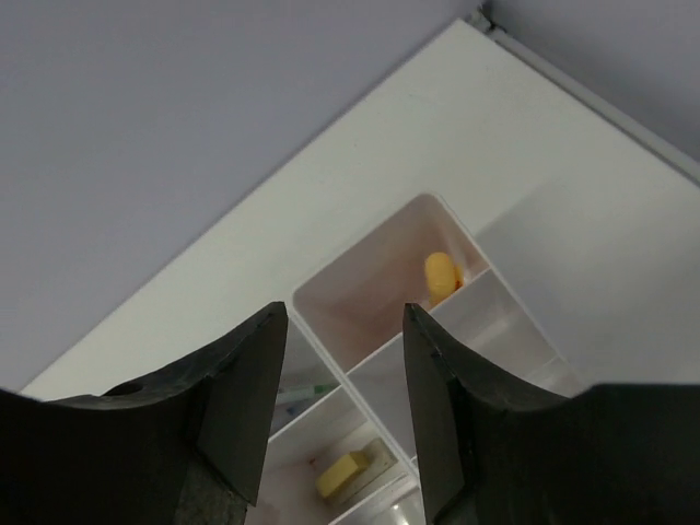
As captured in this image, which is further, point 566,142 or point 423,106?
point 423,106

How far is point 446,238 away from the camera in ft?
0.815

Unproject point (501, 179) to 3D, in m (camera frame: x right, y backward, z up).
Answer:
(0.116, -0.351, 0.065)

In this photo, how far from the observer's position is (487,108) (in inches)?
14.84

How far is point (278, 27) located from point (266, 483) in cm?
33.1

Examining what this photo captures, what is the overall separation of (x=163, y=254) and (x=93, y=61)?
0.672 feet

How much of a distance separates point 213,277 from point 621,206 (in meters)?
0.360

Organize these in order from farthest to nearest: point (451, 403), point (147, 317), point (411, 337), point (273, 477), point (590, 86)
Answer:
point (147, 317) > point (590, 86) > point (273, 477) > point (411, 337) > point (451, 403)

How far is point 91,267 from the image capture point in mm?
407

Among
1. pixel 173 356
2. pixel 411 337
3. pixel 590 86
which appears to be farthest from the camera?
pixel 173 356

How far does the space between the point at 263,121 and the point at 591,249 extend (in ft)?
0.967

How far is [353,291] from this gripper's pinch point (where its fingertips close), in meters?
0.099

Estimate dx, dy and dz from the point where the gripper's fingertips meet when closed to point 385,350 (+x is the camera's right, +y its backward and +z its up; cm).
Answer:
(1.9, -7.5, -2.9)

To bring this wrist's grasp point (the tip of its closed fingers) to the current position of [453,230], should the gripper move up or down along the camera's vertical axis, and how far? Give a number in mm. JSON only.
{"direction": "up", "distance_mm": 35}

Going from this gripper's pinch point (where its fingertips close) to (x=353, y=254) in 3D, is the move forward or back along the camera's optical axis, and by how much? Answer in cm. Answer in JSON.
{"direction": "forward", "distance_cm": 7.9}

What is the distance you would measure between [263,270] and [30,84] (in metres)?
0.218

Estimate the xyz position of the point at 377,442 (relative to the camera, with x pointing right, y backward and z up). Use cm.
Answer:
(1.3, -31.2, -13.3)

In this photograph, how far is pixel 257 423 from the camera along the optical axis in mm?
111

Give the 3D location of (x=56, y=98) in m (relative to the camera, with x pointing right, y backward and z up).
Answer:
(-0.207, -0.289, 0.109)

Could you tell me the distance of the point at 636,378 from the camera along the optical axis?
0.272 metres

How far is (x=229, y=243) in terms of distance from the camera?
434 millimetres

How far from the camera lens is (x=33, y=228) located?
347mm

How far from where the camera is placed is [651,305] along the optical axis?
0.926ft

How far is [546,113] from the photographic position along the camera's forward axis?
0.355 meters

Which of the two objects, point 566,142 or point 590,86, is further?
point 590,86

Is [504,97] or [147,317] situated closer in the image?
[504,97]

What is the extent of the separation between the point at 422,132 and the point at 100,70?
25.7 centimetres
